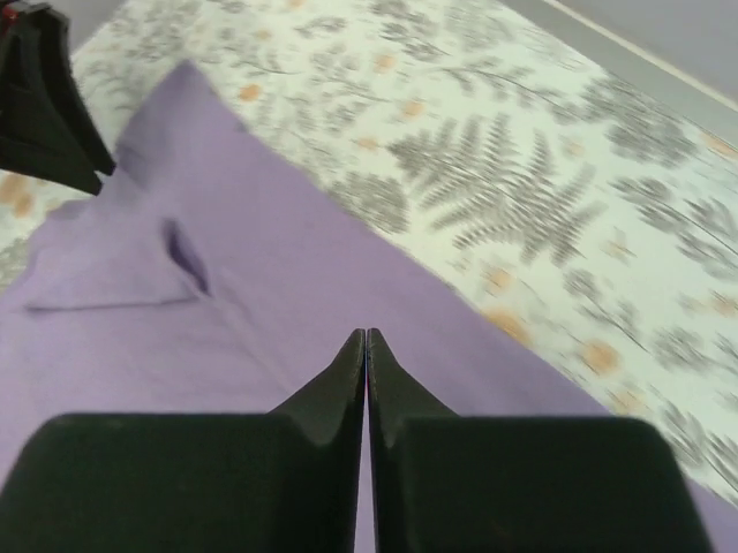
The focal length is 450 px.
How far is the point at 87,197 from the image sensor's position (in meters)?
0.46

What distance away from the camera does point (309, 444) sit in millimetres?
42

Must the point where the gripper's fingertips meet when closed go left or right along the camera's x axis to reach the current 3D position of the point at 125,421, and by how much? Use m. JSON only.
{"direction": "left", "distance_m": 0.017}

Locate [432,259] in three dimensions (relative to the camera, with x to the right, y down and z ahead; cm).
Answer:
(4.3, -1.5, 30.6)

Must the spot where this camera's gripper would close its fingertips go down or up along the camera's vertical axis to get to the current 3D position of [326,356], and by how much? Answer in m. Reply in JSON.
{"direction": "down", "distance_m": 0.032}

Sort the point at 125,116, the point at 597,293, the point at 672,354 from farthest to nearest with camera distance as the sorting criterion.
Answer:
the point at 125,116
the point at 597,293
the point at 672,354

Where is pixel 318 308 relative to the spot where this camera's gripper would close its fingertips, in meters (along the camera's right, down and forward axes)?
(-0.035, 0.000, 0.175)

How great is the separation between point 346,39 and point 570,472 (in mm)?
431

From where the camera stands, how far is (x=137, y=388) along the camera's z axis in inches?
14.13

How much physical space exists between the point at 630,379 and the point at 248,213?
29.5 centimetres

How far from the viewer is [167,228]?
401 mm

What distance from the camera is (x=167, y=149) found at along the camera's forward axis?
17.10 inches

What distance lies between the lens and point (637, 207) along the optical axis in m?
0.27

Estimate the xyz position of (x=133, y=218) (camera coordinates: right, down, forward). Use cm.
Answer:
(-22.1, -5.9, 42.1)

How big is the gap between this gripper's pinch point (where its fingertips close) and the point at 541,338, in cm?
15.7

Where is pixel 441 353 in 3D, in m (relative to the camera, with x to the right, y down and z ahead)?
(0.045, 0.045, 0.285)

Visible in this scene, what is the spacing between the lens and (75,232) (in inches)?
17.50

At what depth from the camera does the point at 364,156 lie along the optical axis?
1.152 ft

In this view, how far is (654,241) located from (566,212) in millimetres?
52

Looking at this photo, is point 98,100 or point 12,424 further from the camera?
point 98,100

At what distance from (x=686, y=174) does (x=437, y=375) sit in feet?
0.63

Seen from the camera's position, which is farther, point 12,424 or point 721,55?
point 12,424

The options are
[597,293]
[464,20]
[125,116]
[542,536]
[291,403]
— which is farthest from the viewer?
[125,116]

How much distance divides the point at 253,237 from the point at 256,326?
0.07 meters

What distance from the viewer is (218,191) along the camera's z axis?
1.290 ft

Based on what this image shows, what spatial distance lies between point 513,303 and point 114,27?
568 mm

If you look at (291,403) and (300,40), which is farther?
(300,40)
